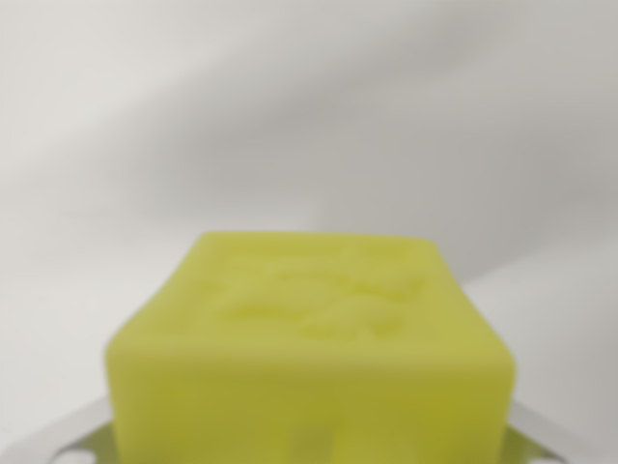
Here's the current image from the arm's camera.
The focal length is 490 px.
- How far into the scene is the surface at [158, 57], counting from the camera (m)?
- Approx. 0.153 metres
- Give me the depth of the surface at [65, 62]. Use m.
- Approx. 0.154 metres
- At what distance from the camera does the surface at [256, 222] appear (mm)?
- Approx. 168 millimetres
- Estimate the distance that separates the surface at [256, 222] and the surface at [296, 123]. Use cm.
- Approx. 3.6 centimetres
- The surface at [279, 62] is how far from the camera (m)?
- Approx. 0.152 metres
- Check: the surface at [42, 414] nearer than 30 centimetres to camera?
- Yes
